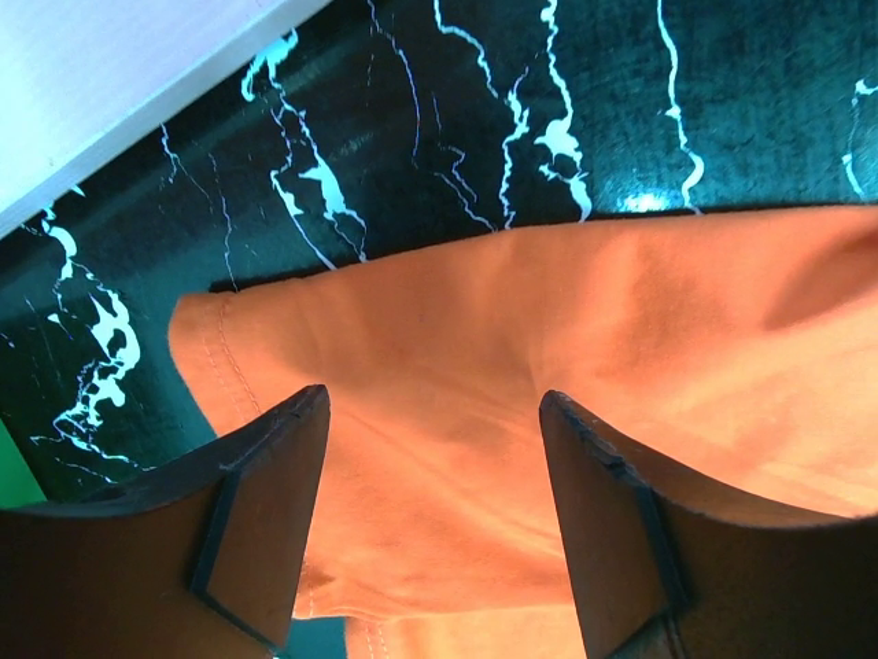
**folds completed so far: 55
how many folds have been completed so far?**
55 folds have been completed so far.

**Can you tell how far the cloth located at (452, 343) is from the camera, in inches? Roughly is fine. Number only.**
6

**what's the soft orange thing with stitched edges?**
It's a piece of fabric, possibly a garment.

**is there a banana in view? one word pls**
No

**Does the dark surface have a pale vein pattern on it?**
Yes, pale vein-like streaks run across the dark surface.

